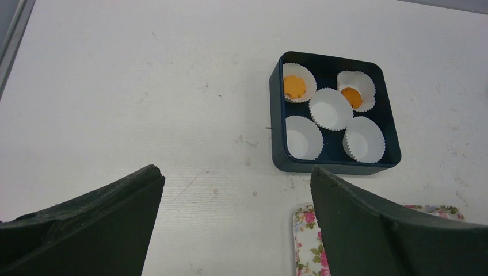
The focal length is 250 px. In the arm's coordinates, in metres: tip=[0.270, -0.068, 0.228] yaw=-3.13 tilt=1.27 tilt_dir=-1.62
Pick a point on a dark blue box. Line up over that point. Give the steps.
Dark blue box: at (324, 65)
Spot straight below the gripper: (209, 210)
Gap right in the picture ~ 0.183 m
Gap up in the picture ~ 0.245 m
Picture right, in the arm's axes = (cos(yaw), sin(yaw)) = (cos(-3.13), sin(-3.13)) = (-1.000, -0.012)
Picture up, in the arm's axes = (-sin(yaw), cos(yaw)) = (0.012, -1.000)
Move = gap right * picture right + gap up * picture up = 0.183 * (-1.000, -0.012) + 0.245 * (0.012, -1.000) = (-0.180, -0.247) m
New position = tip + move = (0.270, -0.068) + (-0.180, -0.247) = (0.090, -0.315) m
Distance to move = sqrt((-0.180)**2 + (-0.247)**2) = 0.306 m
Lined up before moving (within 0.02 m)? 0.306 >= 0.02, so no
